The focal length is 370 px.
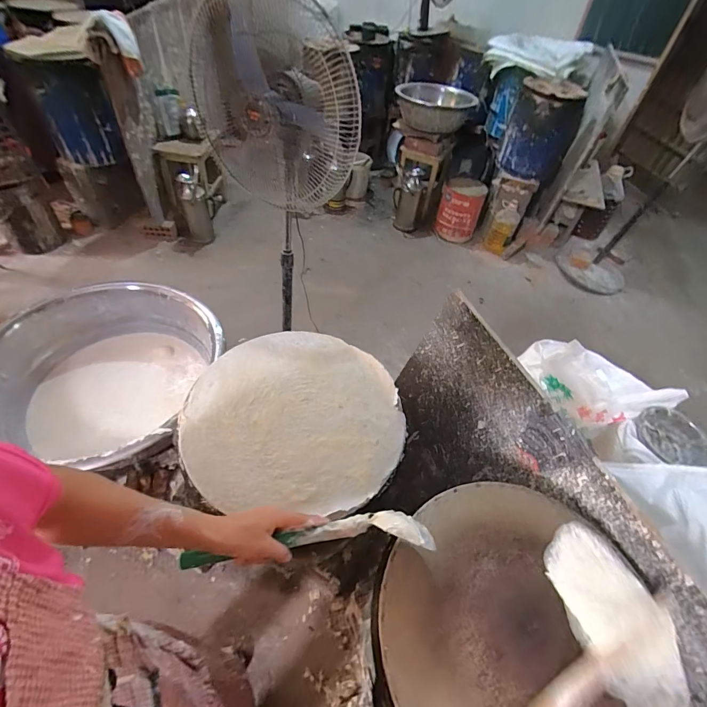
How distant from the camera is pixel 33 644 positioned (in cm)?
22.2

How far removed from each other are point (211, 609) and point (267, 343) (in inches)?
31.31

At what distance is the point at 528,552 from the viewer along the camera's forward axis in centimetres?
51.4

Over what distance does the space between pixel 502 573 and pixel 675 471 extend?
1.770 ft

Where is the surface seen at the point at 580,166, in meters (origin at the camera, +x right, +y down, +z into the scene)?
(1.110, -0.912, 1.830)

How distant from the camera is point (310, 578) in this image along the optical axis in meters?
1.068

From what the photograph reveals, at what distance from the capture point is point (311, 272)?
76.71 inches

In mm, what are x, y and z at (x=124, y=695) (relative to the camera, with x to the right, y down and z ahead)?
(-213, 317, 348)

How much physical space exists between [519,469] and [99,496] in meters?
0.650

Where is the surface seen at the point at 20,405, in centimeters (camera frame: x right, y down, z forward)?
(-63.2, 9.9, 71.2)

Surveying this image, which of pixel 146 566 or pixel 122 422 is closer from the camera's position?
pixel 122 422

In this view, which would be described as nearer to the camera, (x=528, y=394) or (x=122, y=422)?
(x=528, y=394)

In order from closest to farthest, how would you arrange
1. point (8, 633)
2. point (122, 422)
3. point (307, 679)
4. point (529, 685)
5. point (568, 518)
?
point (8, 633)
point (529, 685)
point (568, 518)
point (122, 422)
point (307, 679)

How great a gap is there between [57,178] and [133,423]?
119.0cm

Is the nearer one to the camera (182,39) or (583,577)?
(583,577)

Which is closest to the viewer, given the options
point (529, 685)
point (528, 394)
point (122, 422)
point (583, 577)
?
point (529, 685)

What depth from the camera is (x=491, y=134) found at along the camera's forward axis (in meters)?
2.158

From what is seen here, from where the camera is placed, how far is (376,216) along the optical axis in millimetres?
2219

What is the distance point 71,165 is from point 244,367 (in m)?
1.298

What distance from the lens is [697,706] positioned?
508mm

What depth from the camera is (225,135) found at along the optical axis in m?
0.766

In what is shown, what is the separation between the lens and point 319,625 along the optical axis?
1.007m

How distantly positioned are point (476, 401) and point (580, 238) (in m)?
1.857
